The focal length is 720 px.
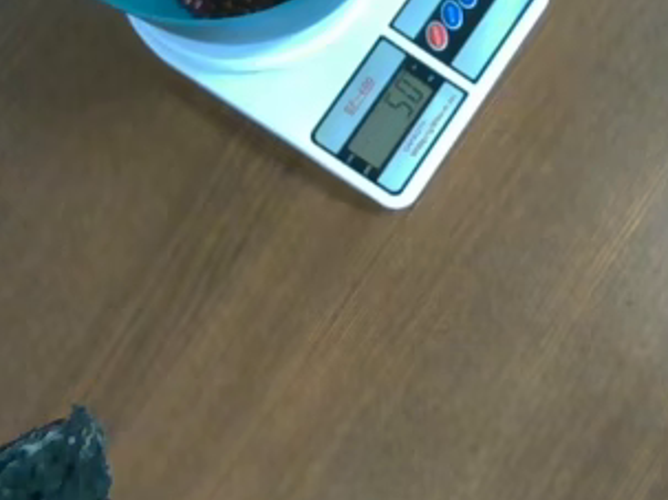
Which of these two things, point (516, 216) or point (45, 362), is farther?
point (45, 362)

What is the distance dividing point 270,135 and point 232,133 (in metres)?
0.02

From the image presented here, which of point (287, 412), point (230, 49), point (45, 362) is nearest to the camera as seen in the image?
point (230, 49)

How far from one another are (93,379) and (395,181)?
0.19m

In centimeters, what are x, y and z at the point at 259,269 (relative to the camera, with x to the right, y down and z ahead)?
(-3.8, 1.0, 39.2)

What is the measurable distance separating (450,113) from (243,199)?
121mm

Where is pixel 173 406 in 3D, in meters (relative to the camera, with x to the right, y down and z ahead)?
(-0.080, 0.080, 0.391)

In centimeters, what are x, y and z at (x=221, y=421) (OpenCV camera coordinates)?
(-5.5, 8.8, 38.5)

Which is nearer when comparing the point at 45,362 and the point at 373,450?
the point at 373,450

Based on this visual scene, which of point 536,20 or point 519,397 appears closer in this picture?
point 519,397

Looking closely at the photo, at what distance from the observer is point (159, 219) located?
405 mm

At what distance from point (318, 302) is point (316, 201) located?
0.178 feet

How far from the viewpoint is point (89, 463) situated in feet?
0.32

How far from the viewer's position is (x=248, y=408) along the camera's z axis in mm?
384

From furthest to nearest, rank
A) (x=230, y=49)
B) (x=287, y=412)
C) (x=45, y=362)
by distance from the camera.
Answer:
1. (x=45, y=362)
2. (x=287, y=412)
3. (x=230, y=49)

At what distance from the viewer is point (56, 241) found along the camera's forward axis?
0.41 meters

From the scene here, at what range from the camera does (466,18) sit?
1.225 feet

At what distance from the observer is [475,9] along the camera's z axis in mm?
373

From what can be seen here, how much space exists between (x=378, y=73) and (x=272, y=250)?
10.9cm

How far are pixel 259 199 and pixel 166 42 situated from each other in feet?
0.31

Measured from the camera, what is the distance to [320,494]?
1.221ft

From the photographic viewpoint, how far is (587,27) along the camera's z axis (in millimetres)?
380

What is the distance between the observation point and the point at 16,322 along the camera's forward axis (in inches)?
16.17
